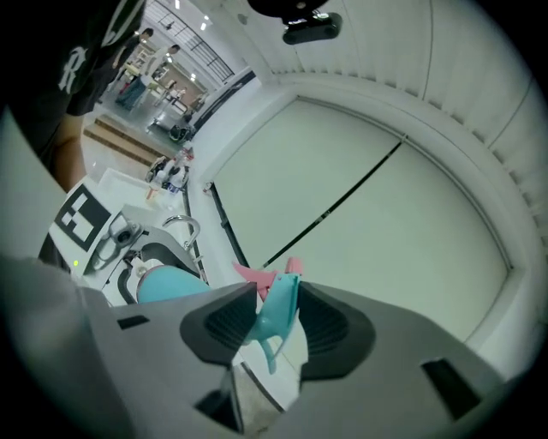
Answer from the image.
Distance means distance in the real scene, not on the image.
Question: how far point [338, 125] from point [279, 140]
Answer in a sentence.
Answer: The segment joining point [338, 125] and point [279, 140] has a length of 0.77 metres.

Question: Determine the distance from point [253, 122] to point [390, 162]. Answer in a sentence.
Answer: Measured in 3D, the distance from point [253, 122] to point [390, 162] is 1.97 metres.

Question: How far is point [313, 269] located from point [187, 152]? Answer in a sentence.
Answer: Measured in 3D, the distance from point [313, 269] to point [187, 152] is 3.44 metres.

